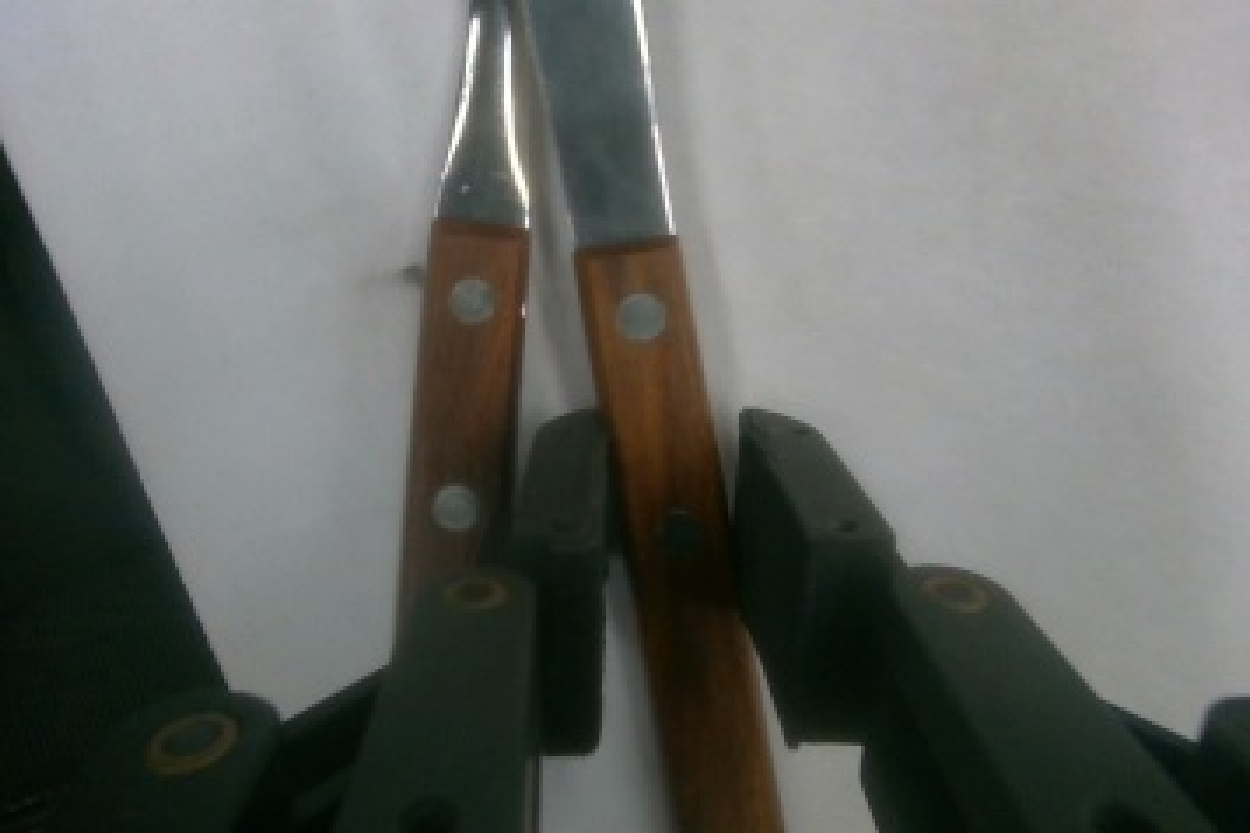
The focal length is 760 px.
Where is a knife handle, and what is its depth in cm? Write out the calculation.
Location: (635, 288)
Endpoints: (629, 553), (726, 535)
Apparent size = √((726 - 629)² + (553 - 535)²) = 99 px
True size ≈ 1.1 cm
Distance from the camera = focal length · true size / apparent size = 760 · 1.1 / 99 = 8.4 cm
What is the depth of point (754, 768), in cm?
9.0
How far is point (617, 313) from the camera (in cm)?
8.8
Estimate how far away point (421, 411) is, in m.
0.088
